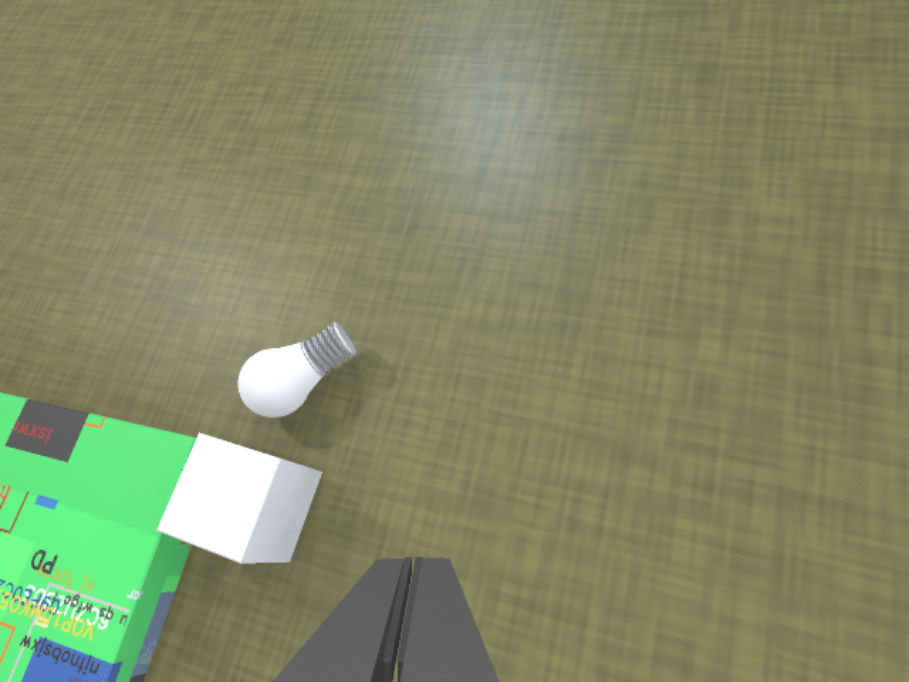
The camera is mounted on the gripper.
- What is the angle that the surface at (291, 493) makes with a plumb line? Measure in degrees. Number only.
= 0
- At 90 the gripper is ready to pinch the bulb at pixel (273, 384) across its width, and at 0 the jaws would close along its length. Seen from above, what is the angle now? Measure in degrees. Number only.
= 30
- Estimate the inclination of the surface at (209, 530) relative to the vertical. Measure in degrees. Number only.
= 90
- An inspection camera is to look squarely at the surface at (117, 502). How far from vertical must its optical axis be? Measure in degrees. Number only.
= 0
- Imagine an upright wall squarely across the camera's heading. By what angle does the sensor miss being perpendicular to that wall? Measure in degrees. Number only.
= 24
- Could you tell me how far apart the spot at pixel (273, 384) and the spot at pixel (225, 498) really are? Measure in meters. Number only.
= 0.046
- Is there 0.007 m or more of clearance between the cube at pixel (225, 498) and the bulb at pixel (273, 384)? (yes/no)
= Yes
